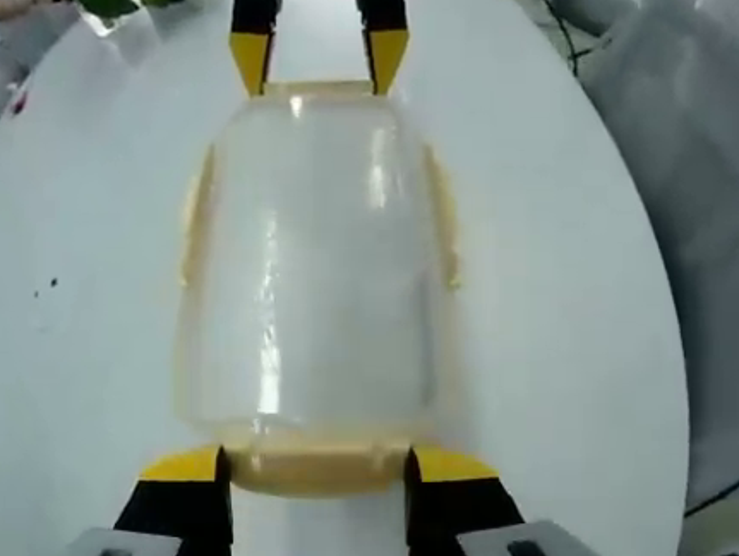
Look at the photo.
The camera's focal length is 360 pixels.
- depth at the spot at pixel x=19, y=393 (cm): 23.2
- point-to-point distance the spot at pixel x=102, y=472–the spot at pixel x=122, y=309 (cm): 14.5
- 3D dist the spot at pixel x=19, y=393 to the spot at pixel x=398, y=249 (cm): 40.2
- camera range to the spot at pixel x=122, y=309 (cm): 26.0
- the spot at pixel x=102, y=472 camera distance (cm): 20.5
- the spot at pixel x=151, y=155–the spot at pixel x=69, y=38 distance (cm): 90.0
